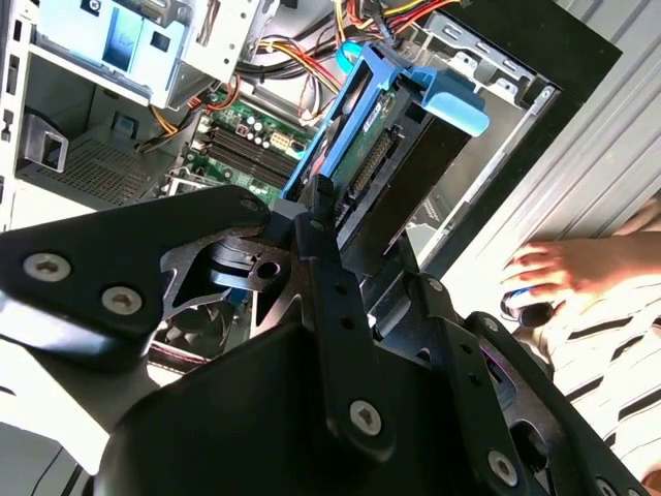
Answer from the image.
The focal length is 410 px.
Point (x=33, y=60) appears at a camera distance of 27.3 centimeters.
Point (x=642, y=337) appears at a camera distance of 65.1 centimeters.
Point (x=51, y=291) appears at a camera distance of 6.3 centimeters.
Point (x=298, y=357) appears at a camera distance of 7.9 centimeters.
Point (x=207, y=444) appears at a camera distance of 5.7 centimeters.
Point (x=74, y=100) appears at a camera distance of 38.5 centimeters.
